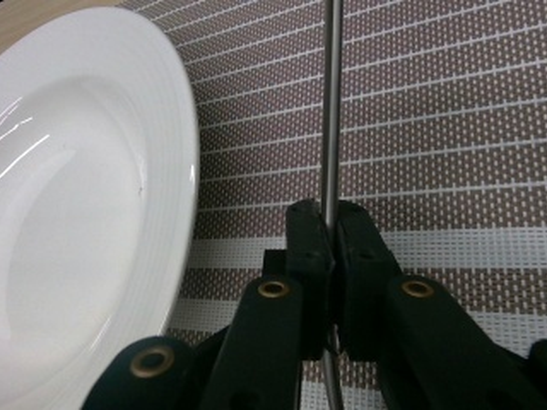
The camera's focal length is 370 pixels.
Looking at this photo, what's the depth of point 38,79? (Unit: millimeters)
Around 189 mm.

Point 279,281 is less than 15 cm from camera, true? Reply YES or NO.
YES

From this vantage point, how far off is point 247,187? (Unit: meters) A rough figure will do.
Estimated at 0.14 m.

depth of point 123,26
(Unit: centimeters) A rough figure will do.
Roughly 16 cm from the viewpoint.

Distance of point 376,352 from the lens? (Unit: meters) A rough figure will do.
The depth is 0.08 m.

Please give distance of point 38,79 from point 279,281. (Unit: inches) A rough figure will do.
Estimated: 7 in.

